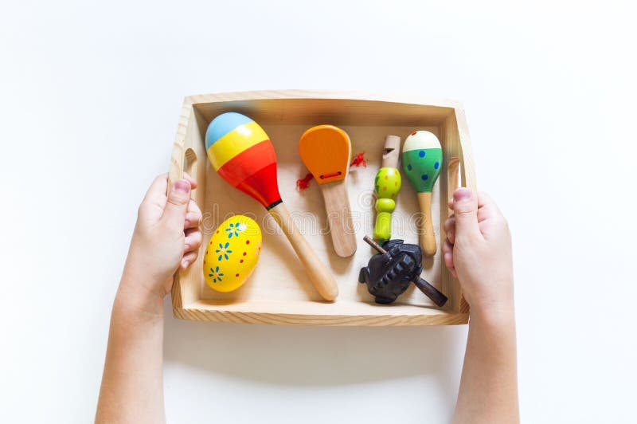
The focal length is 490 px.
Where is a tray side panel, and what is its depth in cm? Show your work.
Pixel: (196, 168)
Endpoints: (186, 100), (186, 305)
Span in pixels = 305 − 100 = 205 px
Real span ≈ 17.8 cm
Distance = focal length × real span / span in pixels = 490 × 17.8 / 205 = 42.5 cm
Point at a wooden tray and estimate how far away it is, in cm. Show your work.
Pixel: (306, 207)
Endpoints: (175, 276), (474, 174)
Span in pixels = √((474 − 175)² + (276 − 174)²) = 316 px
Real span ≈ 28.5 cm
Distance = focal length × real span / span in pixels = 490 × 28.5 / 316 = 44.2 cm
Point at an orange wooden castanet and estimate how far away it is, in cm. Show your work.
Pixel: (332, 179)
Endpoints: (319, 125), (348, 256)
Span in pixels = √((348 − 319)² + (256 − 125)²) = 134 px
Real span ≈ 11.9 cm
Distance = focal length × real span / span in pixels = 490 × 11.9 / 134 = 43.5 cm
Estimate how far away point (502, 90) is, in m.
0.48
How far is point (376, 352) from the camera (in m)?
0.45
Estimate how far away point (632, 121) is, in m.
0.49
